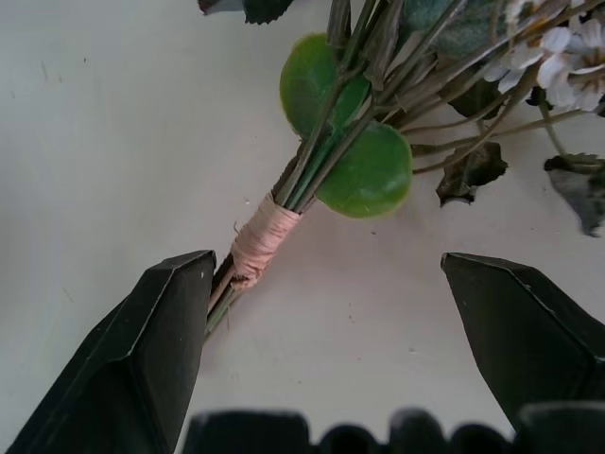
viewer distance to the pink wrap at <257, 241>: 119 mm
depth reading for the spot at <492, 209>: 130 mm
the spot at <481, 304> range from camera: 87 mm
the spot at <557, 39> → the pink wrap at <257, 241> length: 101 mm
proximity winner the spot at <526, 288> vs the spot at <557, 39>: the spot at <526, 288>
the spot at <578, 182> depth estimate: 124 mm
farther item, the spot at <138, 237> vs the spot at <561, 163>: the spot at <138, 237>
